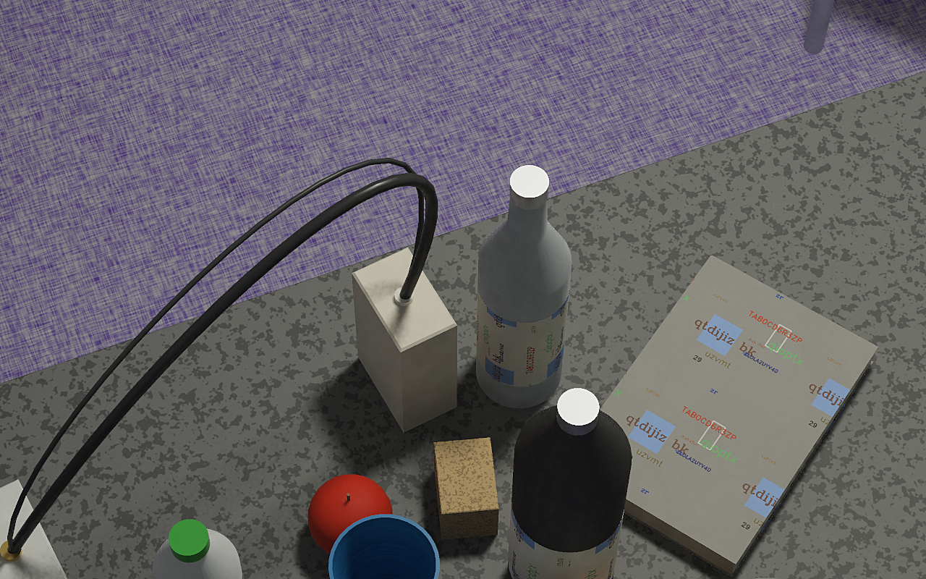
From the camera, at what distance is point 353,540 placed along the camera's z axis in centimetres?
173.2

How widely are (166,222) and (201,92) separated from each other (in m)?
0.222

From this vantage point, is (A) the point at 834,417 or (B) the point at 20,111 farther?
(B) the point at 20,111

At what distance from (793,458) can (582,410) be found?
1.180 ft

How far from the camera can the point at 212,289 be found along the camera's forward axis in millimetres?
2895

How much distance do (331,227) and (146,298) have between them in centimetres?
26.9

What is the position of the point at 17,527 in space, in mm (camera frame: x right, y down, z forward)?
(-370, 198, 1796)

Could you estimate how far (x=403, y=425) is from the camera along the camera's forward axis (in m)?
1.869

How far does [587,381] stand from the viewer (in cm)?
191.0

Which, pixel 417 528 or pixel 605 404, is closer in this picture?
pixel 417 528

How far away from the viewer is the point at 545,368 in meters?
1.844

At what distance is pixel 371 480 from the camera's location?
71.08 inches

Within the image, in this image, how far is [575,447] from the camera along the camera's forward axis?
61.47 inches

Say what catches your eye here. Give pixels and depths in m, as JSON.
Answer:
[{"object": "bottle", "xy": [522, 299], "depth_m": 1.735}]

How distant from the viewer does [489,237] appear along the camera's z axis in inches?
68.89

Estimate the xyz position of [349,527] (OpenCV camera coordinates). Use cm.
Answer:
(-9.1, 18.9, 171.9)

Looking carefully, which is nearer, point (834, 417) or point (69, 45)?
point (834, 417)

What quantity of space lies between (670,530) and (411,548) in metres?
0.228
